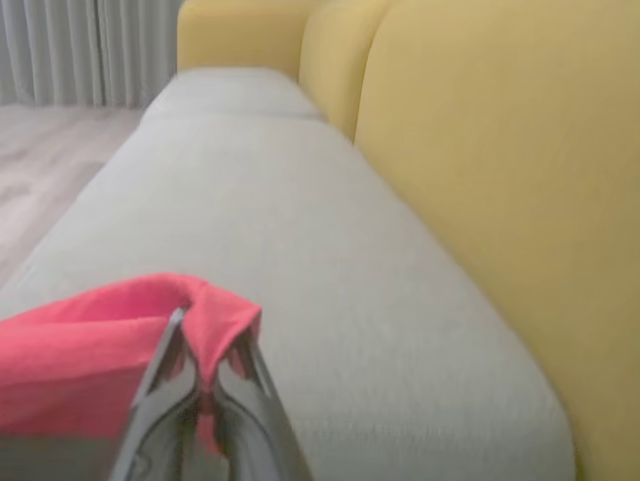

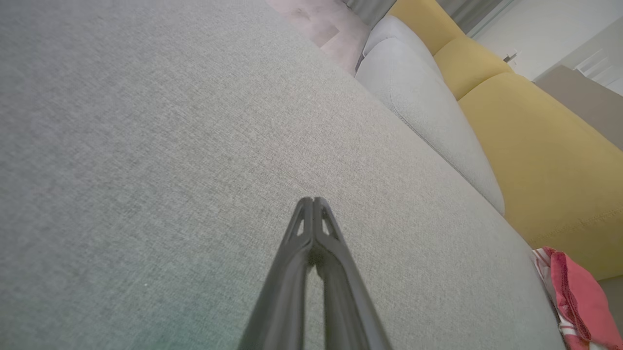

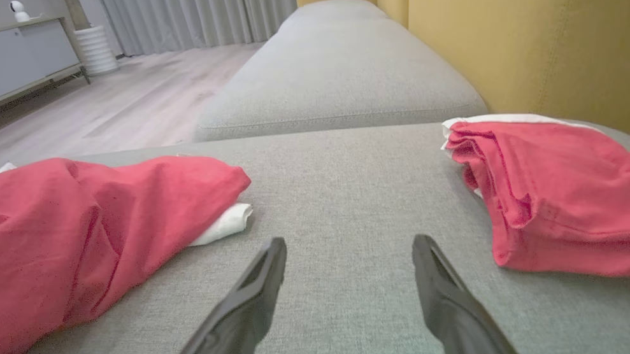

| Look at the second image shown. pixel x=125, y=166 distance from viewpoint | 12.1 cm. |
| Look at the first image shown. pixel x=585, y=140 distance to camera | 50.6 cm. |
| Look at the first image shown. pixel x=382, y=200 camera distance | 77.5 cm. |
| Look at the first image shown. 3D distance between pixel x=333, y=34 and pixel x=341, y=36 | 14.3 cm. |
